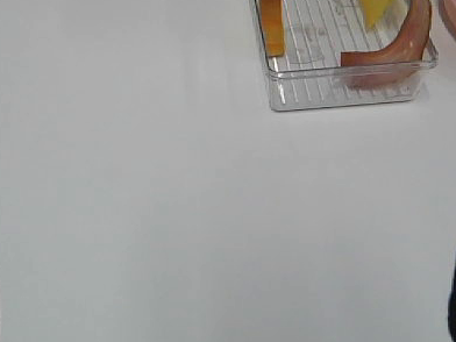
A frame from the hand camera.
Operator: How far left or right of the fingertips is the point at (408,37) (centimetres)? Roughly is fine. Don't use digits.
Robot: Right sixteen centimetres.
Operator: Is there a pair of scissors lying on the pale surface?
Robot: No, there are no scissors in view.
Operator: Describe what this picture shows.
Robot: A mostly bare, pale surface is seen from above, with part of a tray or basket at the top right holding an orange piece, a yellow piece and a curved reddish-brown item.
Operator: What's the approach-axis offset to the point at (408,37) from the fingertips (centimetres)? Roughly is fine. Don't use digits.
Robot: Thirty-six centimetres.
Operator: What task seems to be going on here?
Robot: It may be putting items into or taking them out of the container, but no action is clearly visible.
